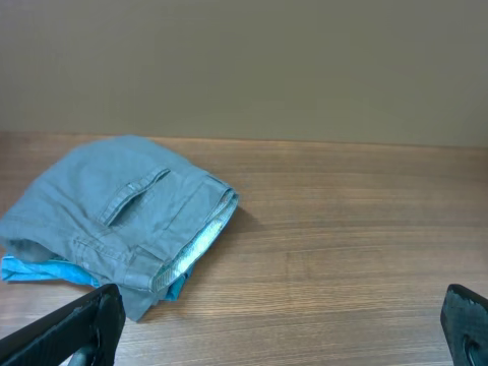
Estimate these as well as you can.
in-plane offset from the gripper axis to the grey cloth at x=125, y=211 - Left by 23.0 centimeters, down by 17.2 centimeters.
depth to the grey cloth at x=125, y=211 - 47.3 centimeters.
